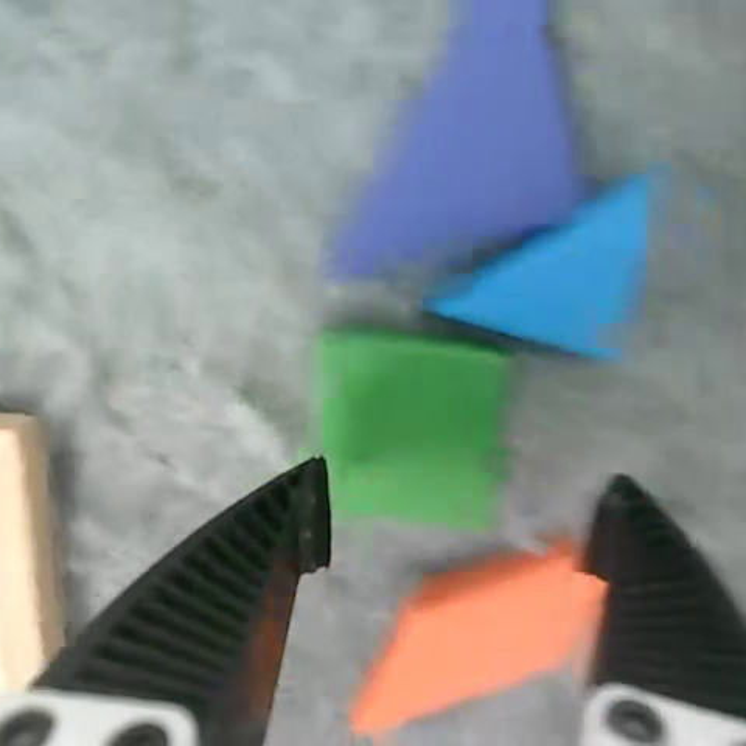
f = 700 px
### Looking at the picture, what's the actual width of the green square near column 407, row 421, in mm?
approximately 34 mm

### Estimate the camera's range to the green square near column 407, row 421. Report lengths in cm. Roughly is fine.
approximately 13 cm

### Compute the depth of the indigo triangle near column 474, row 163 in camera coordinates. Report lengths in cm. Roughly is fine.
approximately 12 cm

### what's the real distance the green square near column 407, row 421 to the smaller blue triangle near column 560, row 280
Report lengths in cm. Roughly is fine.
approximately 4 cm

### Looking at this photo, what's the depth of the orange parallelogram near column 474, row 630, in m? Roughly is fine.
approximately 0.14 m

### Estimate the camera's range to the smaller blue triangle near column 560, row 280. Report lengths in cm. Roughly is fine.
approximately 13 cm

